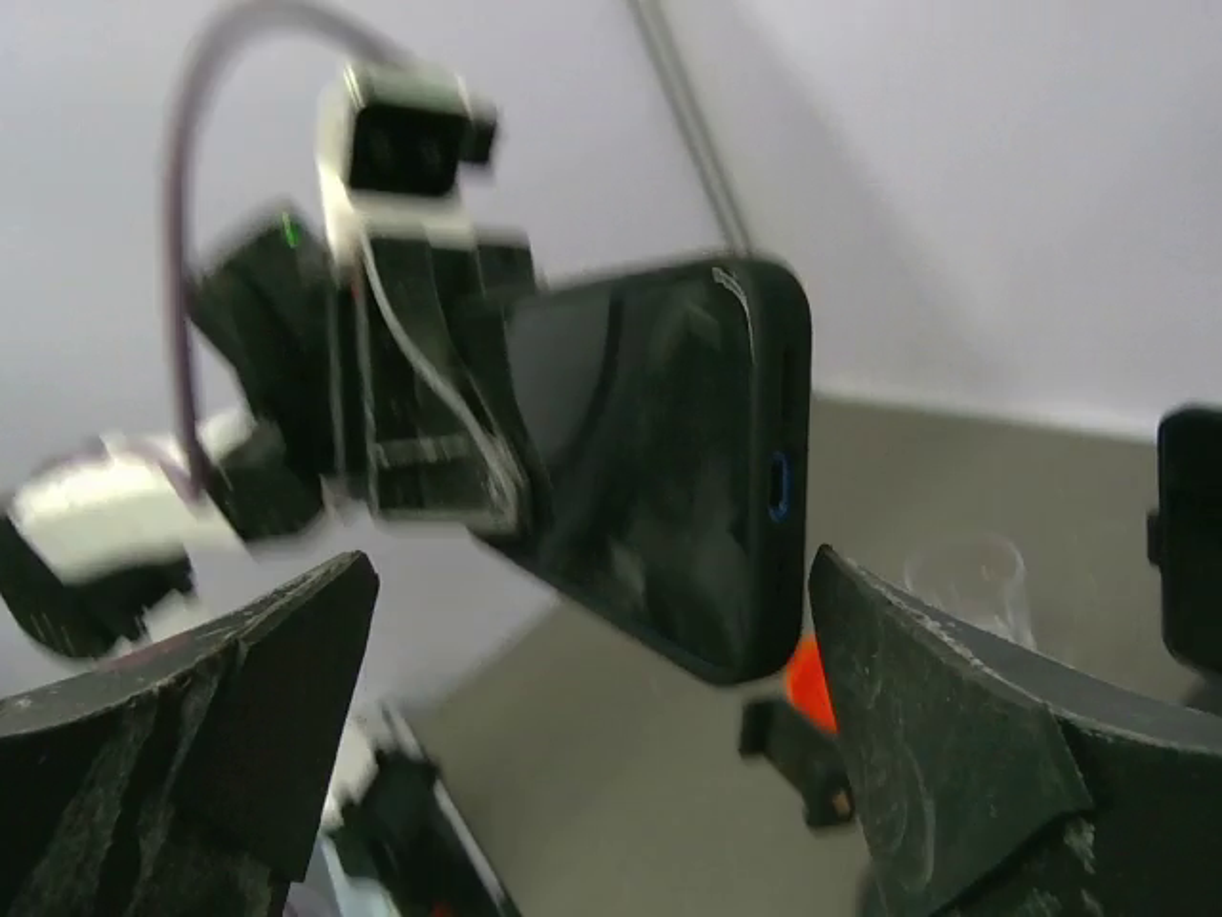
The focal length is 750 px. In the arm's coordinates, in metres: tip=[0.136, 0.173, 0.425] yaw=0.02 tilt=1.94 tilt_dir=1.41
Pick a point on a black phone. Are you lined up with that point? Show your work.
Black phone: at (659, 386)
Going straight down, the gripper lands at: (607, 594)
Error right in the image ≈ 0.026 m
Error up in the image ≈ 0.001 m
Image right, in the arm's axes = (cos(yaw), sin(yaw)) = (cos(0.02), sin(0.02)) = (1.000, 0.020)
Image up, in the arm's axes = (-sin(yaw), cos(yaw)) = (-0.020, 1.000)
Move = error right × image right + error up × image up = 0.026 × (1.000, 0.020) + 0.001 × (-0.020, 1.000) = (0.026, 0.002) m
New position = tip + move = (0.136, 0.173) + (0.026, 0.002) = (0.162, 0.175) m
Length of the move = √(0.026² + 0.002²) = 0.026 m
Lined up (within 0.02 m)? 0.026 ≥ 0.02, so no
